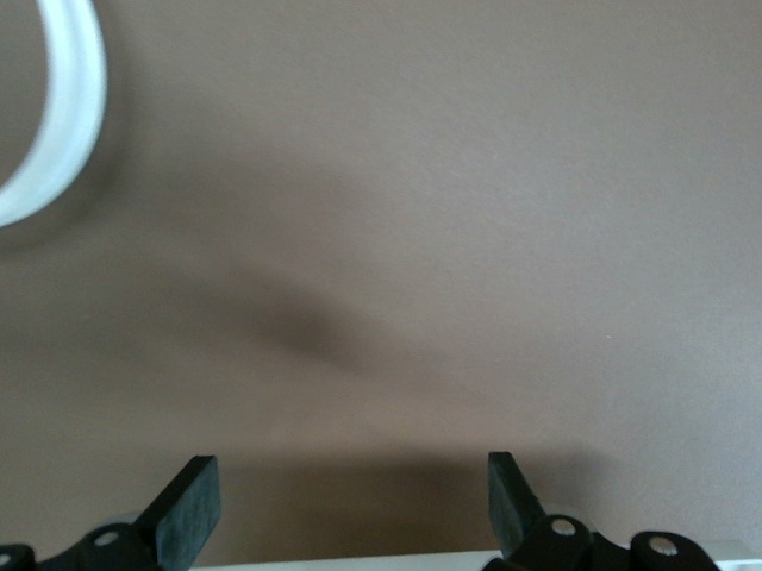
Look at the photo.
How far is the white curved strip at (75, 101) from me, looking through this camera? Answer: Approximately 18.4 cm.
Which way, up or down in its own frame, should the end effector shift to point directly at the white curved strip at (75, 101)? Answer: Up.
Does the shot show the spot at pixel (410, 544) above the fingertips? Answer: No.
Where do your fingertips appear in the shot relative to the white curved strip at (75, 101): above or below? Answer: Below.
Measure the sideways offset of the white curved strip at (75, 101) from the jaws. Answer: 11.4 cm to the left.
